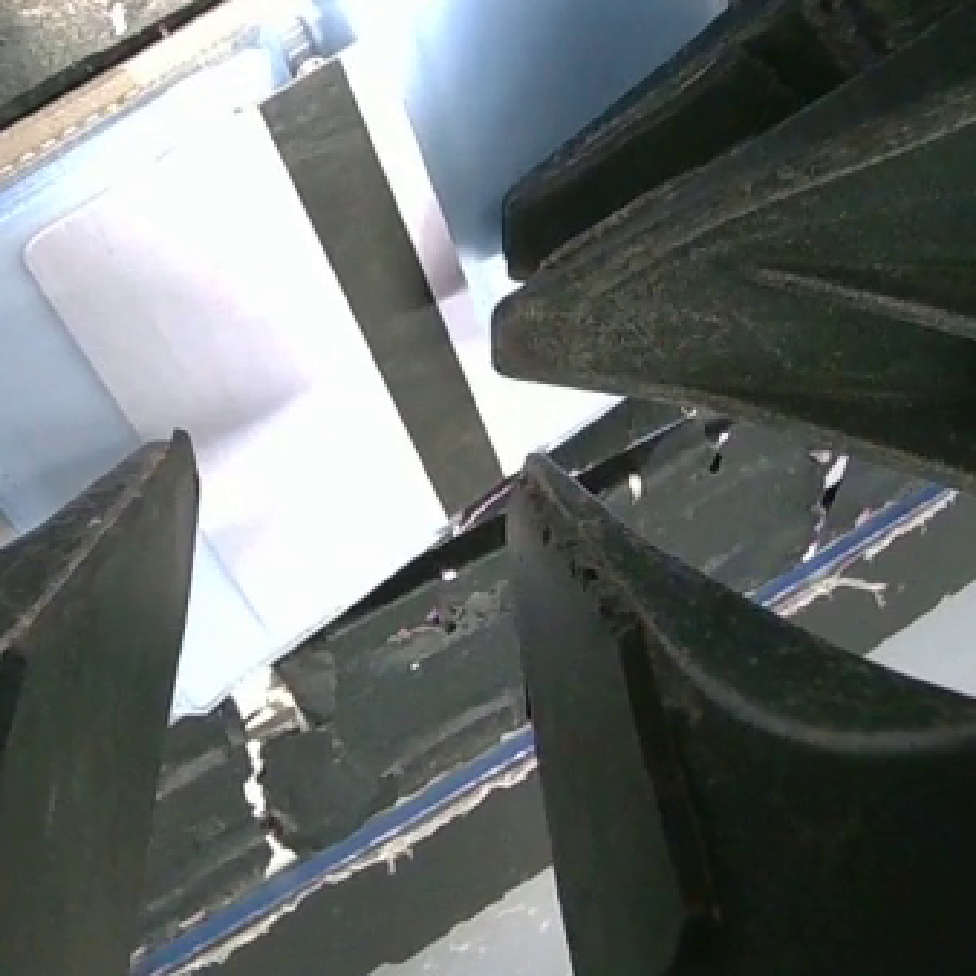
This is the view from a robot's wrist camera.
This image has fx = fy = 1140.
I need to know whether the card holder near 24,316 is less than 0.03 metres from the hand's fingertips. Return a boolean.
false
